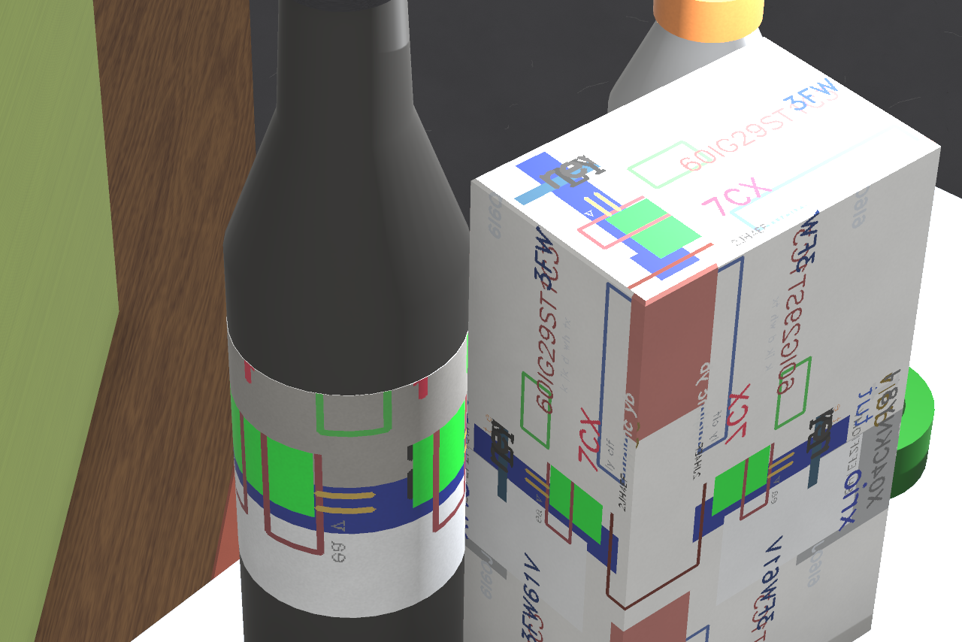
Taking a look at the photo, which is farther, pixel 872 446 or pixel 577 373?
pixel 872 446

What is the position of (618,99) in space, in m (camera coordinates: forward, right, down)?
(0.791, 0.038, -0.062)

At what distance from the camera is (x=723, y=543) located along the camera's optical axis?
70.4 cm

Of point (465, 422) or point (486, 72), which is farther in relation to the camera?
point (486, 72)

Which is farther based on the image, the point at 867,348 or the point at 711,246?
the point at 867,348

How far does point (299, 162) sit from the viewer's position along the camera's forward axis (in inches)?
25.79

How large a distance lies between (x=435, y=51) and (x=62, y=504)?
117.1cm

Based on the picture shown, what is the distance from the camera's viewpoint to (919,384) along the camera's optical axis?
83.4 centimetres

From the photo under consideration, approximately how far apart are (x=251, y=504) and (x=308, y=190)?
101 millimetres

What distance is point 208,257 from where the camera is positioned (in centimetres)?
323.6

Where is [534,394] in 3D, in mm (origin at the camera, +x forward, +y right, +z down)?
(681, 13, 18)

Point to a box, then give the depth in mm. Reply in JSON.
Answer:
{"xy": [693, 363], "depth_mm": 654}

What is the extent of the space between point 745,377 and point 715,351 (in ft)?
0.058

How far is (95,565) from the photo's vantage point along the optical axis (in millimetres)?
2848

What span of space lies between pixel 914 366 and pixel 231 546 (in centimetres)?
90.1

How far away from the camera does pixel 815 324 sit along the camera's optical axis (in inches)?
26.81

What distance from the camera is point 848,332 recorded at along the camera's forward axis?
693mm

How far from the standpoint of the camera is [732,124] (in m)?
0.682
